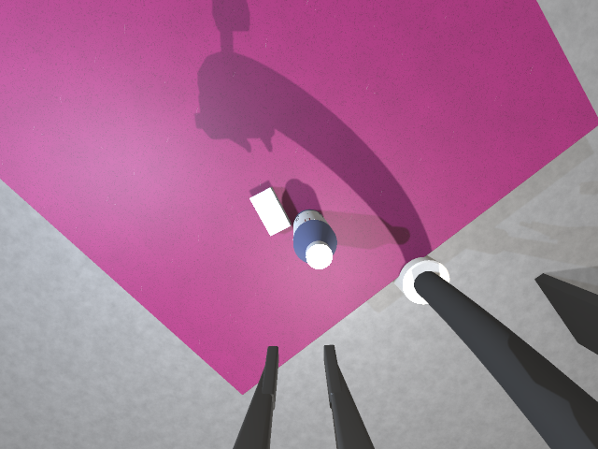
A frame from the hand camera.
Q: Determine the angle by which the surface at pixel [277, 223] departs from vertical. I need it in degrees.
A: Approximately 90 degrees
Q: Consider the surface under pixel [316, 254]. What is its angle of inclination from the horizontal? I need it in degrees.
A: Approximately 0 degrees
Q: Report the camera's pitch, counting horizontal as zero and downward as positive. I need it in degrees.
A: Approximately 78 degrees
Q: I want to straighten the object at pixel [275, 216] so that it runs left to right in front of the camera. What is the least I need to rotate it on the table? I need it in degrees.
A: Approximately 63 degrees
